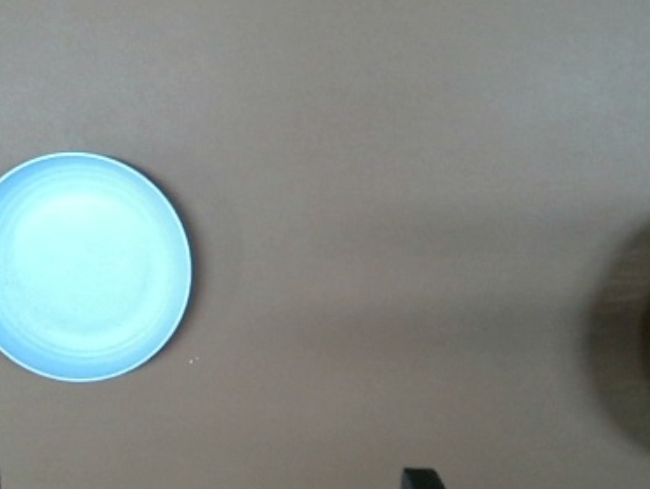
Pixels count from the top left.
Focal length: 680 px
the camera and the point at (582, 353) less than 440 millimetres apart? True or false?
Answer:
false
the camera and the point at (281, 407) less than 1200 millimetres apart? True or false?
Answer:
true
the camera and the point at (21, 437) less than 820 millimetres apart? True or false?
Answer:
true
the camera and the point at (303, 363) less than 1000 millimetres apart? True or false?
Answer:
true
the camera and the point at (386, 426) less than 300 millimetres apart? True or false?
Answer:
false
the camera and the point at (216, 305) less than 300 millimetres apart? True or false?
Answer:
false
